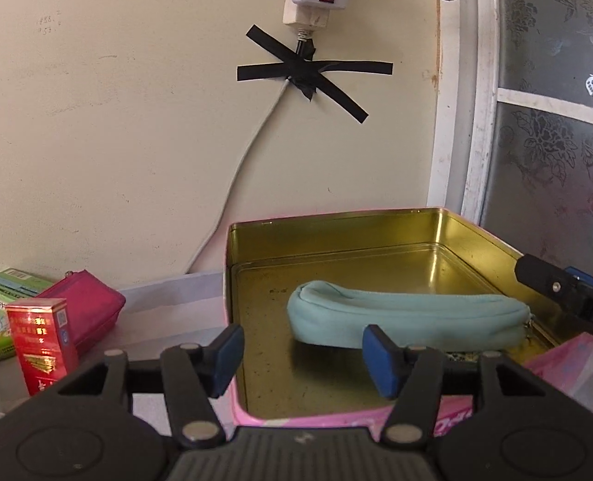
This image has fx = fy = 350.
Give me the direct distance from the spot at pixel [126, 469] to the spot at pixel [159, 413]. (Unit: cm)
21.5
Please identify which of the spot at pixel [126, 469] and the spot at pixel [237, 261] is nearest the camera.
spot at pixel [126, 469]
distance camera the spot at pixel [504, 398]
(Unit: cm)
6.3
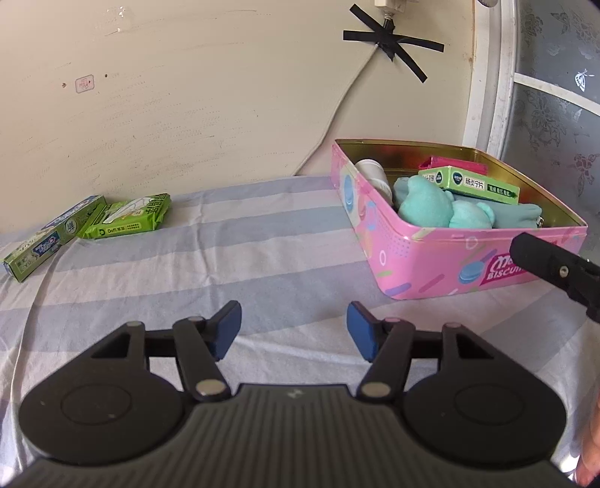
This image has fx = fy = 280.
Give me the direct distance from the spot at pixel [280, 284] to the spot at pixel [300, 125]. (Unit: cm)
29.9
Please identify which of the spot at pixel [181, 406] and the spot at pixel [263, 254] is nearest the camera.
spot at pixel [181, 406]
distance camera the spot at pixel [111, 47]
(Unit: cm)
26.9
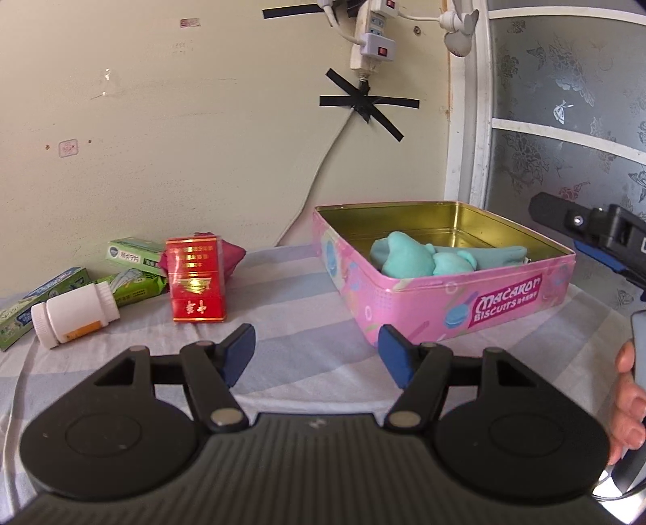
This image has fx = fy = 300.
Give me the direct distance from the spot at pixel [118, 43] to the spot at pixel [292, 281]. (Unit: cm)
44.7
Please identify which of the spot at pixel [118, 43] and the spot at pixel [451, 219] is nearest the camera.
spot at pixel [118, 43]
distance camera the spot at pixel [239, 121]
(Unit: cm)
42.0
